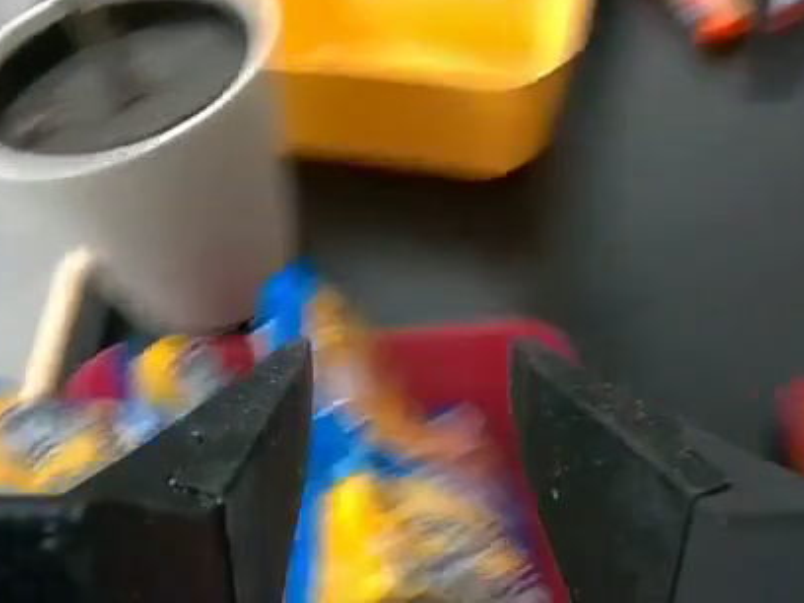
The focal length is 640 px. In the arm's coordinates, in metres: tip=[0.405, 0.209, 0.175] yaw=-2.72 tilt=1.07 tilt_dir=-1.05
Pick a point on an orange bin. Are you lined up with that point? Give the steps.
Orange bin: pixel (442, 117)
Where the gripper would land if lowered straight down: (448, 534)
Error right in the image ≈ 0.016 m
Error up in the image ≈ 0.222 m
Image right, in the arm's axes = (cos(yaw), sin(yaw)) = (cos(-2.72), sin(-2.72)) = (-0.912, -0.409)
Image up, in the arm's axes = (-sin(yaw), cos(yaw)) = (0.409, -0.912)
Move = error right × image right + error up × image up = 0.016 × (-0.912, -0.409) + 0.222 × (0.409, -0.912) = (0.076, -0.209) m
Target = tip + move = (0.405, 0.209) + (0.076, -0.209) = (0.481, 0.000) m
Distance to move = √(0.076² + (-0.209)²) = 0.222 m
Lined up (within 0.02 m)? 0.222 ≥ 0.02, so no
